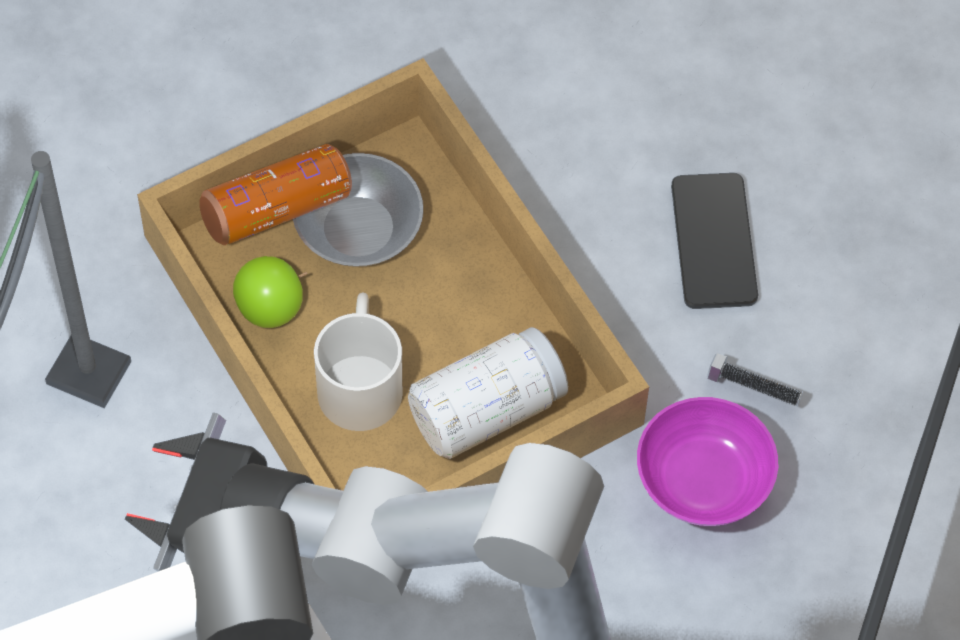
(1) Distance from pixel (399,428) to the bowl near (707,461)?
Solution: That's roughly 1 foot.
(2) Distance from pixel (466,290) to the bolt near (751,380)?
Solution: That's roughly 1 foot.
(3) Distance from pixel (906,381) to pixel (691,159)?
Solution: That's roughly 1 foot.
